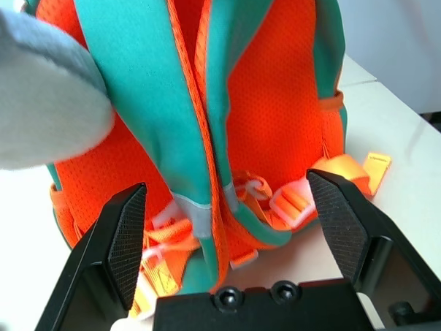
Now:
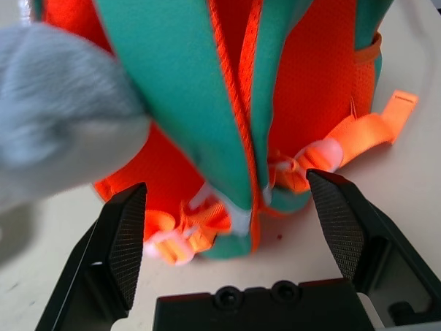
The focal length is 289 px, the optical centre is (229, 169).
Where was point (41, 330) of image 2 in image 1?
on the gripper
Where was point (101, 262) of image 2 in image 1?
on the gripper
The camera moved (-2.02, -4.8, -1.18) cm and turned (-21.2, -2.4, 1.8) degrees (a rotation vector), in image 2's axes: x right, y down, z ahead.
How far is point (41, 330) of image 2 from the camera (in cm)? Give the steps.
Match in image 1: it moves with the camera, so can't triangulate
Estimated depth ≈ 6.2 cm
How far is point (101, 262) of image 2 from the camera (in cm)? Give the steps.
Match in image 1: it moves with the camera, so can't triangulate
Estimated depth ≈ 7.9 cm
